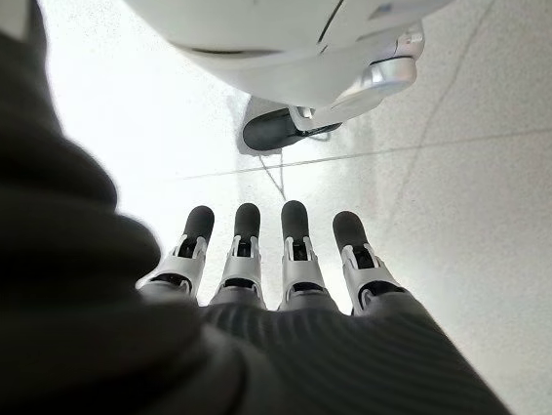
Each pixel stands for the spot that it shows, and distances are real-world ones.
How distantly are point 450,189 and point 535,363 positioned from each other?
0.429 metres

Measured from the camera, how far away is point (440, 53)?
1.781 ft

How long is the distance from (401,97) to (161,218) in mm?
500

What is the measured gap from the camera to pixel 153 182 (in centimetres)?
54.1

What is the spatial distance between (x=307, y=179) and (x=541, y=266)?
49.0cm

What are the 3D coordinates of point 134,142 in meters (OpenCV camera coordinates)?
(-0.269, -0.125, 0.529)

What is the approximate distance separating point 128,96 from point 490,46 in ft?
2.105

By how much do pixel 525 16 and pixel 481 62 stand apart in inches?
3.81

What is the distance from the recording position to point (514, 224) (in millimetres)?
598

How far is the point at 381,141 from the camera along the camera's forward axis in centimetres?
56.8

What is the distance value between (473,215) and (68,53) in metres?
0.811

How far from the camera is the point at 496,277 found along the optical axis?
61.5 cm

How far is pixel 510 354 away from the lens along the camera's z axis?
0.642 metres

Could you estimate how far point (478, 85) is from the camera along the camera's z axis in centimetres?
55.3

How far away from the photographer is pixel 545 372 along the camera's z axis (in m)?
0.647

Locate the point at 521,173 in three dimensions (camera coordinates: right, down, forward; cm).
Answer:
(44.9, -6.2, 58.1)

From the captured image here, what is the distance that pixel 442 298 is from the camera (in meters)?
0.620

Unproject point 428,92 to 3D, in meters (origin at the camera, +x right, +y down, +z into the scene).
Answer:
(0.270, -0.205, 0.556)
